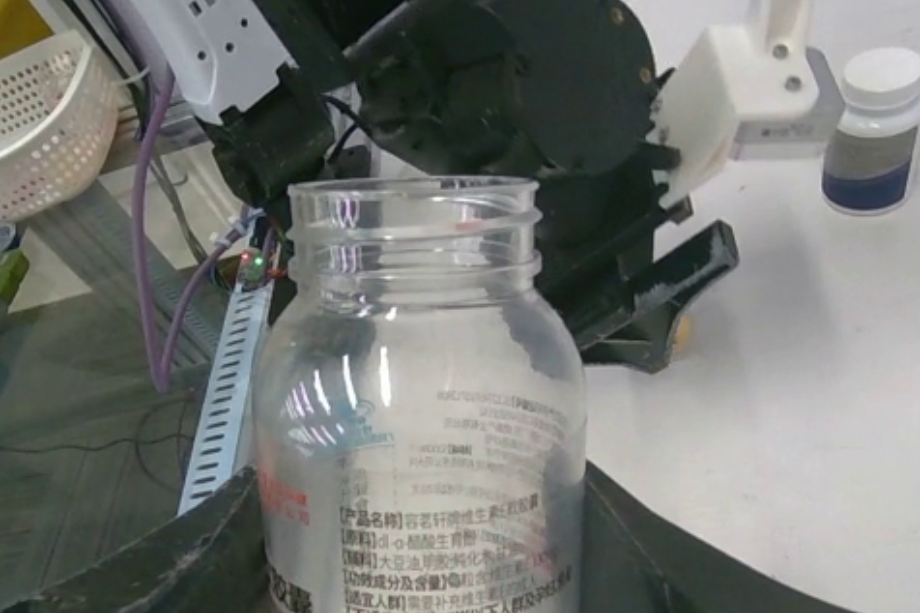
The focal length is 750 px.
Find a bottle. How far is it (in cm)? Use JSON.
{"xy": [418, 395], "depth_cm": 9.6}
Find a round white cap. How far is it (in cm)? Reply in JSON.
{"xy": [882, 76], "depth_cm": 40.2}
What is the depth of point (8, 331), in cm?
76.8
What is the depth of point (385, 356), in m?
0.096
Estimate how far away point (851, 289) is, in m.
0.433
